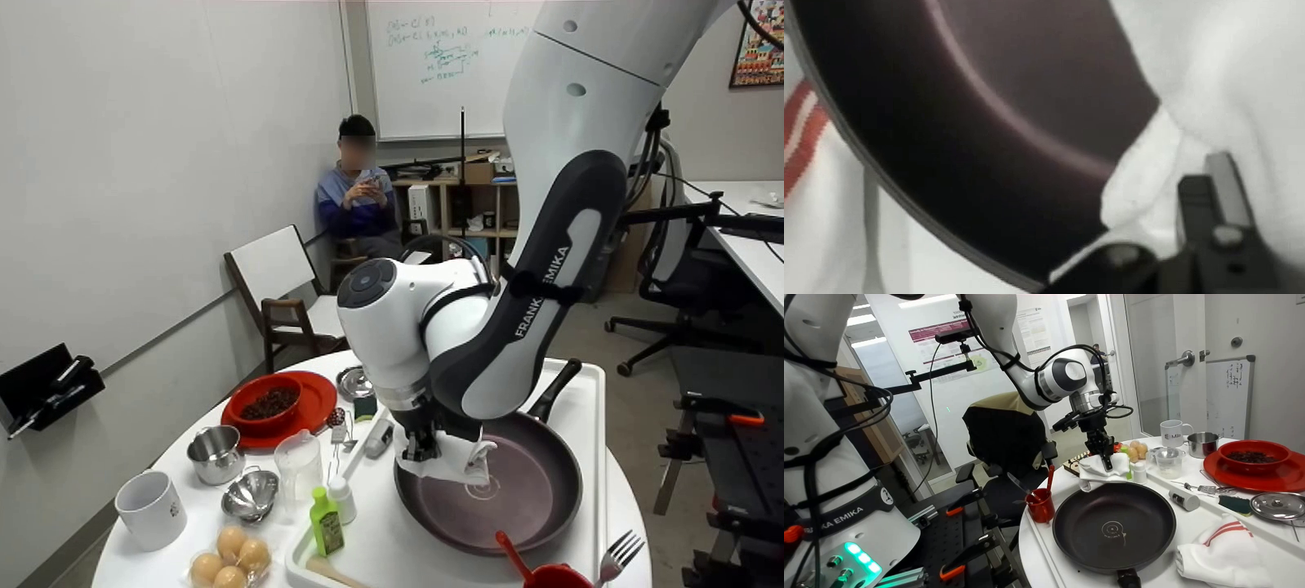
Please determine how far apart pixel [1034, 8] and pixel [1110, 57] are. (Unit: millimetres) -> 42 millimeters
How much more depth does pixel [884, 273] have than pixel [1029, 106] in millimetres? -> 72 millimeters
how far is it pixel [885, 201] to pixel [884, 273]
(Unit: millimetres) -> 44 millimeters
Which is closest to the camera between pixel [965, 1] and pixel [1292, 250]? -> pixel [1292, 250]
Out of pixel [1110, 57] and pixel [885, 201], which one is the farther away? -> pixel [885, 201]
Pixel [1034, 8] is how far from the camera in millimetres? -> 331 millimeters
How far off is pixel [1029, 106] from pixel [965, 1] in millimetres? -> 58 millimeters
